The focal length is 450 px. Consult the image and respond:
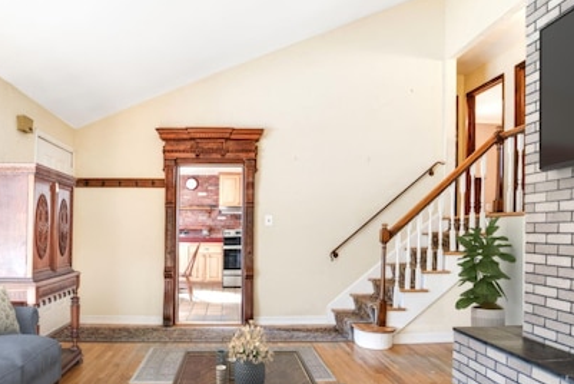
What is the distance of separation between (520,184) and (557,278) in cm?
167

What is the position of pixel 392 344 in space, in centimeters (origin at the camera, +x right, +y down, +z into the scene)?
(107, 154, 441)

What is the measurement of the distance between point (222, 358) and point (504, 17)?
4.34 metres

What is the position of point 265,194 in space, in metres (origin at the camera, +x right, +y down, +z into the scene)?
(-0.26, 0.04, 5.44)

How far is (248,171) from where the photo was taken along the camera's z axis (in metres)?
5.40

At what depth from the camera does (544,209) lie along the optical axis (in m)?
2.85

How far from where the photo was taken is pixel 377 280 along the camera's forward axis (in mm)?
5181

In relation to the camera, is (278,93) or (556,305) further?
(278,93)

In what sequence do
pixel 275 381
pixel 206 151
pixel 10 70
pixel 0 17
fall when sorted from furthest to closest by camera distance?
1. pixel 206 151
2. pixel 10 70
3. pixel 0 17
4. pixel 275 381

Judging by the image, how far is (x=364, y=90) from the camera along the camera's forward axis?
5.64 metres

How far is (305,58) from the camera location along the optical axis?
564 centimetres

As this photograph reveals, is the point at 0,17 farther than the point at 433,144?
No

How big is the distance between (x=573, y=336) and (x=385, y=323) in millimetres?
2094

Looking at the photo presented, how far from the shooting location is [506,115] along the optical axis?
579 centimetres

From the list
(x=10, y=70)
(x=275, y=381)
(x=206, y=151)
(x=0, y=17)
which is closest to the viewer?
(x=275, y=381)

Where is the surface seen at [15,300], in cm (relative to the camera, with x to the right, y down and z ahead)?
(-195, 78, 318)

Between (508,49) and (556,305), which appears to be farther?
(508,49)

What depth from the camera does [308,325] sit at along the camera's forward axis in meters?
5.24

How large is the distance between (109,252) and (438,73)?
15.1 feet

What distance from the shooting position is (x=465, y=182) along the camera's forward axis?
16.8 ft

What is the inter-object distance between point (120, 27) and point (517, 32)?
173 inches

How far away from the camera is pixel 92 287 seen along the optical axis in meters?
5.36

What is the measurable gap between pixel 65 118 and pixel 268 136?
231 cm
